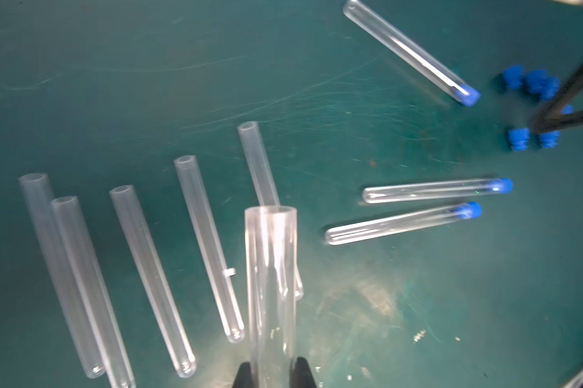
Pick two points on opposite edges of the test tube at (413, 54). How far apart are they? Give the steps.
True size: about 16.3 cm
Endpoints: (345, 2), (475, 102)
Size in the image = sqrt((475 - 345)^2 + (102 - 2)^2) = 164 px
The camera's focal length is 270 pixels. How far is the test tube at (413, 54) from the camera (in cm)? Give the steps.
Distance = focal length * true size / size in the image = 270 * 16.3 / 164 = 26.8 cm
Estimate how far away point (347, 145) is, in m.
0.254
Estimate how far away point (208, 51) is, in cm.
23.6
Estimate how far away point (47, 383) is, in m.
0.195
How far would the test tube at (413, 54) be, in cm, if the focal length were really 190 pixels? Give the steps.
Distance = focal length * true size / size in the image = 190 * 16.3 / 164 = 18.9 cm
